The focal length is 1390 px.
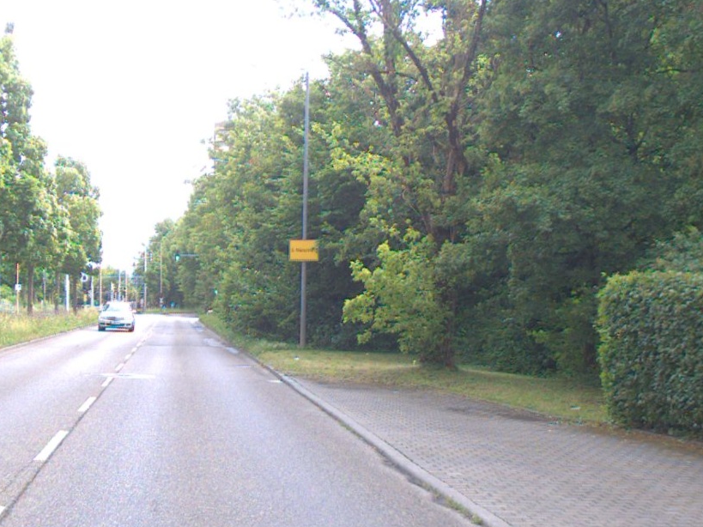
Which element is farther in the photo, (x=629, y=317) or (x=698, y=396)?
(x=629, y=317)

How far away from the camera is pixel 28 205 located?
47.3m

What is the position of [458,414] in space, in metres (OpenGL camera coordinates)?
(1.53, -2.06, -19.98)

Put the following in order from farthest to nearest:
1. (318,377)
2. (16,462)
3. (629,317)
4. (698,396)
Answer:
(318,377) → (629,317) → (698,396) → (16,462)

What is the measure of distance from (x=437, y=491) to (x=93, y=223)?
212ft

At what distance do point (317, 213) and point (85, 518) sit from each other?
3375 centimetres

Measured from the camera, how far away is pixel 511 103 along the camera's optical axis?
79.9 ft

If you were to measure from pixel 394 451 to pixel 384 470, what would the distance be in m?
1.48

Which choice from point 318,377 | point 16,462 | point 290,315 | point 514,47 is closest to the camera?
point 16,462

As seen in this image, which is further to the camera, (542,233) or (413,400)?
(542,233)

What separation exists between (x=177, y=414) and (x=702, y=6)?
10.1 m

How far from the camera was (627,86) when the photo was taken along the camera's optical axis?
2394 centimetres

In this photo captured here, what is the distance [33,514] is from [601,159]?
1556 centimetres

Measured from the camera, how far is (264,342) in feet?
135

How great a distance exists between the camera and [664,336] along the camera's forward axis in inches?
653

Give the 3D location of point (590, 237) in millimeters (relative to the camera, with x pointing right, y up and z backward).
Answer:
(3938, 402, -23403)

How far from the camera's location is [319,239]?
4154 cm

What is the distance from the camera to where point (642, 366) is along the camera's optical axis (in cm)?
1708

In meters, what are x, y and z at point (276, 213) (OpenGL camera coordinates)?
(-2.36, 1.51, -43.46)

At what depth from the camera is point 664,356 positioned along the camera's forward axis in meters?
16.6

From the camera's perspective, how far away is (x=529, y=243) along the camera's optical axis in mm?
24978

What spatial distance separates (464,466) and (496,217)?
10.1m
